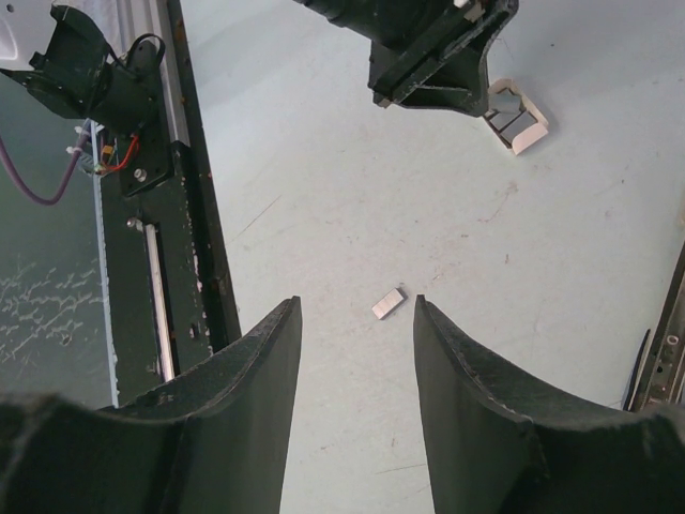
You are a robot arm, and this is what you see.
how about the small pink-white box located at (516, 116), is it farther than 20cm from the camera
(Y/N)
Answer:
Y
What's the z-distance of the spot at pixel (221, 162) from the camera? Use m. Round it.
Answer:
Approximately 0.49m.
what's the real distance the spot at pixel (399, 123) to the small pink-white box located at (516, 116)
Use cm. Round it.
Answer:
Around 10cm.
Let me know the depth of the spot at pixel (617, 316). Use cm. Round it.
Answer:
Around 30cm.
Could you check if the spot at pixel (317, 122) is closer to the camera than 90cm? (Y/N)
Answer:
Y
